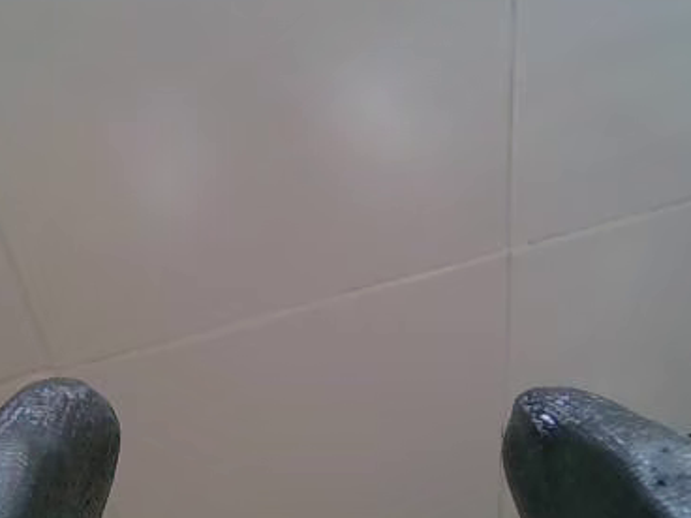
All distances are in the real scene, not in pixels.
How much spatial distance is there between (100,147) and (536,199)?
6.77 inches

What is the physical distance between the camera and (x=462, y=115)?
0.294 metres

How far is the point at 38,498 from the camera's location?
0.219ft

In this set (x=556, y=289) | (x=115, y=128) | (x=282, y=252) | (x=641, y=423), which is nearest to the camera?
(x=641, y=423)

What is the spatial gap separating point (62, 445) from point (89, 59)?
19.0cm

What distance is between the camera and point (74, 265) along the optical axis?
10.81 inches

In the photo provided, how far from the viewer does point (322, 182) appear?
11.42 inches

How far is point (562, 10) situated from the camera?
0.932ft

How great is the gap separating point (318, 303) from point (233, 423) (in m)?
0.070

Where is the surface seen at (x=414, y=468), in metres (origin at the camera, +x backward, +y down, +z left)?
(-0.388, 0.106, -0.034)

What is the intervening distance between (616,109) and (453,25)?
80mm

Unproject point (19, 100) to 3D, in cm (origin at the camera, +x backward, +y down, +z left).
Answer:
(-24.1, -5.0, 10.3)

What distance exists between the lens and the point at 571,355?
377 millimetres

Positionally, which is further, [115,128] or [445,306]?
[445,306]

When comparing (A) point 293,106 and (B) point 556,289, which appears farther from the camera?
(B) point 556,289

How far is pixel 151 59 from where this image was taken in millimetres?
247

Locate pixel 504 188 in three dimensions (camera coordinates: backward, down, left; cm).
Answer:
(-31.6, -2.7, -6.1)

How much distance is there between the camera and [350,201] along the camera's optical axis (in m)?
0.298

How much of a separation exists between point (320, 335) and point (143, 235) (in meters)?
0.090

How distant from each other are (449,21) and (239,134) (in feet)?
0.263

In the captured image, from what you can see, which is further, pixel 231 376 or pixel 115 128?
pixel 231 376

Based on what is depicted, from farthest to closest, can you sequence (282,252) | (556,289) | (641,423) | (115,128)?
(556,289)
(282,252)
(115,128)
(641,423)

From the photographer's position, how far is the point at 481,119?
297 millimetres
